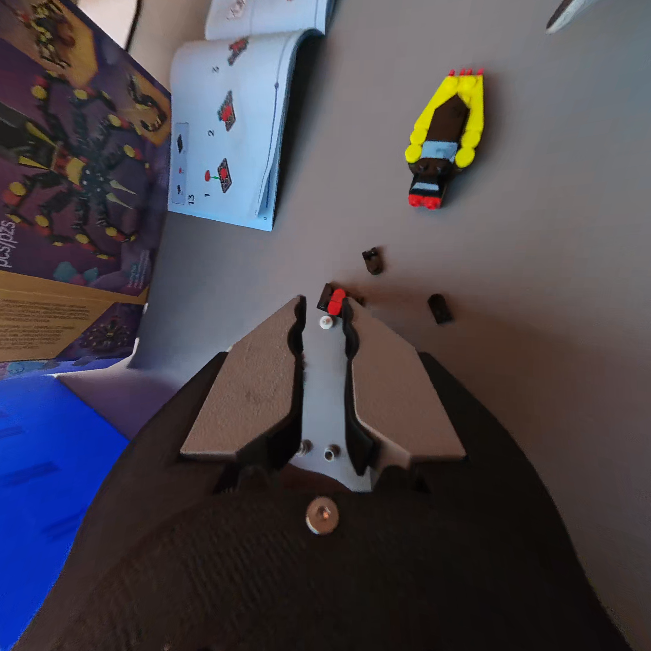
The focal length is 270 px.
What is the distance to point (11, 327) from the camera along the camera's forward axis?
15.6cm

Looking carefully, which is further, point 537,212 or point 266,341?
point 537,212

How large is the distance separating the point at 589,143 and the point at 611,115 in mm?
13

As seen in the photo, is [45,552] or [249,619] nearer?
[249,619]

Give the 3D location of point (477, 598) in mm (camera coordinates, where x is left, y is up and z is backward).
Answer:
(-23, -41, -41)

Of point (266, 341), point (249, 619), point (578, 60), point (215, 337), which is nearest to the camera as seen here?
point (249, 619)

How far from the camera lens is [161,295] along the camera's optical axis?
217 millimetres

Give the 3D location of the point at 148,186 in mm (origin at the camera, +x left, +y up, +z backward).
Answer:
(129, 101, -199)

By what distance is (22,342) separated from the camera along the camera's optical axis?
0.162 meters

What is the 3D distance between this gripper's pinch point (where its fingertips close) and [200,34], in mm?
240

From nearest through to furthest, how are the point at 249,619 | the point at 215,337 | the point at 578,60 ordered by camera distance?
the point at 249,619 → the point at 578,60 → the point at 215,337

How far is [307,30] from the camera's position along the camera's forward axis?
156 mm

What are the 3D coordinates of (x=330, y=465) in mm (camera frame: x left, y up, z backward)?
(-3, -81, -159)

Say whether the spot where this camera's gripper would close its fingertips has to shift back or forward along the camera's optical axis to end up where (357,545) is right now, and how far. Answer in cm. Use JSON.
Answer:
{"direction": "back", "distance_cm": 10.6}

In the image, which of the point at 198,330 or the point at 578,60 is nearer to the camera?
the point at 578,60

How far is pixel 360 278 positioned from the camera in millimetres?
157

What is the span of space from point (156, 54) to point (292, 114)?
16.0 cm

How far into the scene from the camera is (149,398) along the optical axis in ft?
0.715

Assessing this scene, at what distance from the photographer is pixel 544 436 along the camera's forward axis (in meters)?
0.122

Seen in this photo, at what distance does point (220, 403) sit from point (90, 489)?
0.539ft

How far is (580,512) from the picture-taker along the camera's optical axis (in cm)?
11.6

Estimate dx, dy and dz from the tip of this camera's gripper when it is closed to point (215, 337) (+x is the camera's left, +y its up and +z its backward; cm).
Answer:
(7.8, -2.4, -4.3)

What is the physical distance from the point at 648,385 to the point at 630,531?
59mm

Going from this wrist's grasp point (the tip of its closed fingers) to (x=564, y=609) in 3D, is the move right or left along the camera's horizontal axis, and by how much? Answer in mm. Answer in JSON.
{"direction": "right", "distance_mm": 36}

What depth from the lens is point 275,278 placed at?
17.9cm

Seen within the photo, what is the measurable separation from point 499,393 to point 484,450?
7.9 cm

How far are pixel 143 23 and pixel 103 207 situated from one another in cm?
19.6
